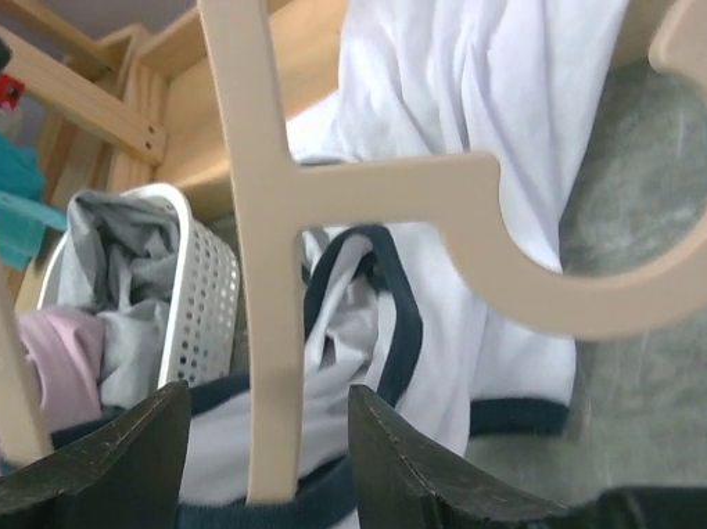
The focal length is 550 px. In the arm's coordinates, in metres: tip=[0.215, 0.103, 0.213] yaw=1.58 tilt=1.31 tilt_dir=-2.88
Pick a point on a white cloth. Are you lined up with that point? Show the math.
White cloth: pixel (501, 76)
Going straight down, the gripper lands at: (289, 402)
Offset right in the image ~ 0.030 m
Offset up in the image ~ 0.204 m
Image right, in the arm's axes = (cos(yaw), sin(yaw)) = (cos(1.58), sin(1.58)) = (-0.009, 1.000)
Image up, in the arm's axes = (-sin(yaw), cos(yaw)) = (-1.000, -0.009)
Move = offset right * image right + offset up * image up = 0.030 * (-0.009, 1.000) + 0.204 * (-1.000, -0.009) = (-0.204, 0.028) m
Goal = tip + move = (0.215, 0.103) + (-0.204, 0.028) = (0.011, 0.131) m
Length of the move = sqrt((-0.204)**2 + 0.028**2) = 0.206 m
Lined up (within 0.02 m)? 0.206 >= 0.02, so no
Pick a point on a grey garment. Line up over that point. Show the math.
Grey garment: pixel (122, 243)
Going straight down, the gripper lands at: (289, 402)
Offset right in the image ~ -0.304 m
Offset up in the image ~ 0.204 m
Image right, in the arm's axes = (cos(yaw), sin(yaw)) = (cos(1.58), sin(1.58)) = (-0.009, 1.000)
Image up, in the arm's axes = (-sin(yaw), cos(yaw)) = (-1.000, -0.009)
Move = offset right * image right + offset up * image up = -0.304 * (-0.009, 1.000) + 0.204 * (-1.000, -0.009) = (-0.201, -0.306) m
Goal = tip + move = (0.215, 0.103) + (-0.201, -0.306) = (0.014, -0.203) m
Length of the move = sqrt((-0.201)**2 + (-0.306)**2) = 0.366 m
Lined up before the move (within 0.02 m)? 0.366 >= 0.02, so no
